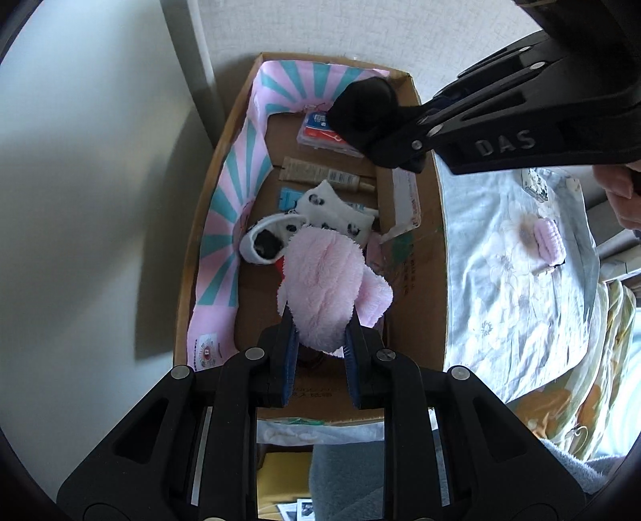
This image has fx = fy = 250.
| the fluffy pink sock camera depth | 110mm |
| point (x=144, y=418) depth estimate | 46mm |
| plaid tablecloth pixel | Not visible |
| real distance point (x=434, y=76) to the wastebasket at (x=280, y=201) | Not in frame |
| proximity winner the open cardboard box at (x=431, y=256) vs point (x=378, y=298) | Point (x=378, y=298) |
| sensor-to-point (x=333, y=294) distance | 109mm |
